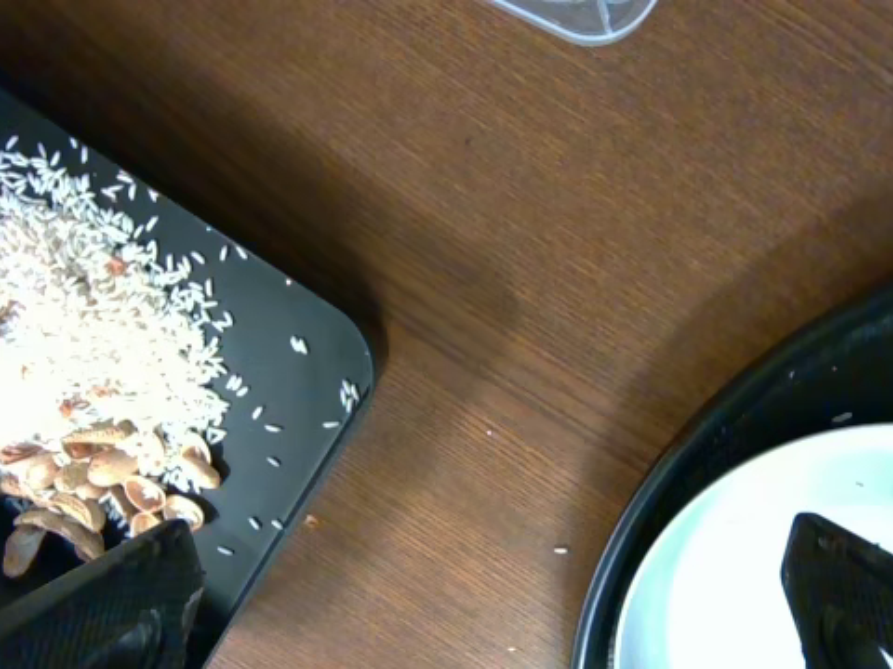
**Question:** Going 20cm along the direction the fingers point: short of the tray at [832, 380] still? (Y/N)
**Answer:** N

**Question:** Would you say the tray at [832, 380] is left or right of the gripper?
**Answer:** right

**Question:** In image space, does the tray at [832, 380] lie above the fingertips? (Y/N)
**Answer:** Y

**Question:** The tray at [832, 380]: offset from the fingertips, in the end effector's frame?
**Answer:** right by 12.2cm; down by 3.7cm; forward by 11.7cm

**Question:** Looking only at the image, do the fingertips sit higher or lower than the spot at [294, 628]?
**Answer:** higher

